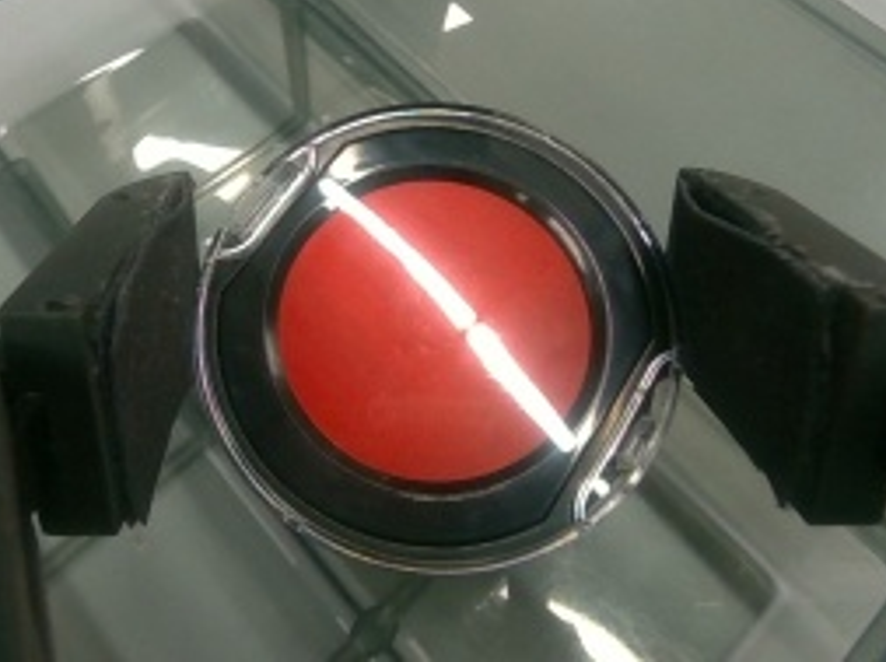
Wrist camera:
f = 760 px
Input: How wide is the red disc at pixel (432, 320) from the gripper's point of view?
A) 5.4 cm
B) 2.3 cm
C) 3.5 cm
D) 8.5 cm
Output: C
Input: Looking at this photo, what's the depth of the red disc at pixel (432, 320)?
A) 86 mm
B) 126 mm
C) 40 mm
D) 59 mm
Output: A
